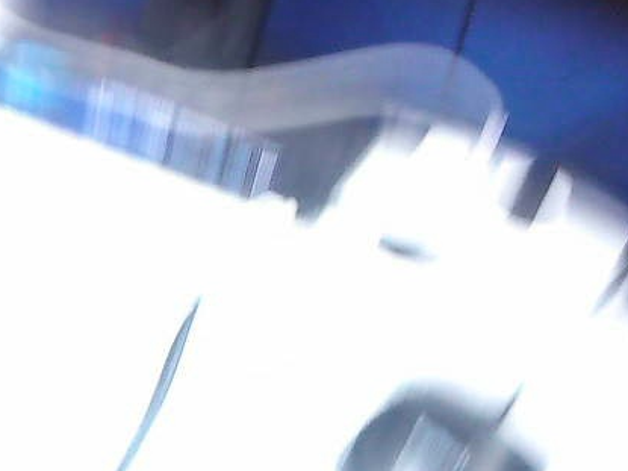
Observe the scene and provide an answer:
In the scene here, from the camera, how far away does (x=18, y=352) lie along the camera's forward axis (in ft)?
0.812

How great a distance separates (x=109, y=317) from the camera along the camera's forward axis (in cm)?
27.6

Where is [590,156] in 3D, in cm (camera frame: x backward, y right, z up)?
(-52.6, 20.0, 5.6)

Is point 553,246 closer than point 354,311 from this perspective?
No

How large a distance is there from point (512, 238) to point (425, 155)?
123 millimetres

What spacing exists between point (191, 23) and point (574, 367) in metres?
0.299

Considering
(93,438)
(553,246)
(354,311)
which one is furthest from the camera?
(553,246)

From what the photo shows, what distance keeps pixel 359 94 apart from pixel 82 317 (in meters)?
0.317

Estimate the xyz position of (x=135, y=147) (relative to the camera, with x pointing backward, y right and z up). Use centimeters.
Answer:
(-38.5, -10.1, 5.0)

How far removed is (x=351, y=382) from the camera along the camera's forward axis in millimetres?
289

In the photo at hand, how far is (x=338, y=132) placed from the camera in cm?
47.9

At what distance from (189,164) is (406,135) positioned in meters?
0.187

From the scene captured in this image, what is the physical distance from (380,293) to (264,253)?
0.211ft

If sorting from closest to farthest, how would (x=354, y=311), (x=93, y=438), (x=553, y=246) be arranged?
(x=93, y=438) < (x=354, y=311) < (x=553, y=246)

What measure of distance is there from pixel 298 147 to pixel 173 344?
0.202 metres

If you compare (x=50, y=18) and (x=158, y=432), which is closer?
(x=158, y=432)

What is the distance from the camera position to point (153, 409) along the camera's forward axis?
0.245 metres

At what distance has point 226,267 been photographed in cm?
32.5

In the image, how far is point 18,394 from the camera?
0.763 feet

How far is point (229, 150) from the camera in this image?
41.2 centimetres

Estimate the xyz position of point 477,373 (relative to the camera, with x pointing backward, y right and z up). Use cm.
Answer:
(-30.9, 7.2, -6.1)

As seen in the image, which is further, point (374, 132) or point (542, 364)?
point (374, 132)

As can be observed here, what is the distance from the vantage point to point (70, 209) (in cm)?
32.5
